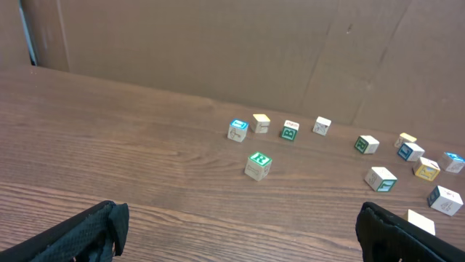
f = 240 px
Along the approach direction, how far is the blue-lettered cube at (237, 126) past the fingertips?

about 33.8 centimetres

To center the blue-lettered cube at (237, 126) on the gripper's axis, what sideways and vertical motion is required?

0.9 centimetres right, 11.6 centimetres down

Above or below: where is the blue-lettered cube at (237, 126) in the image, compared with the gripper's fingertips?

above

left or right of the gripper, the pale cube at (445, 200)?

right

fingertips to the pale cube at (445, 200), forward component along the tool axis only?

about 21.6 centimetres

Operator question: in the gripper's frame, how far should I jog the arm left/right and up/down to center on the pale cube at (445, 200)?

33.7 centimetres right, 18.9 centimetres down

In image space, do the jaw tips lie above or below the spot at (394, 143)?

below

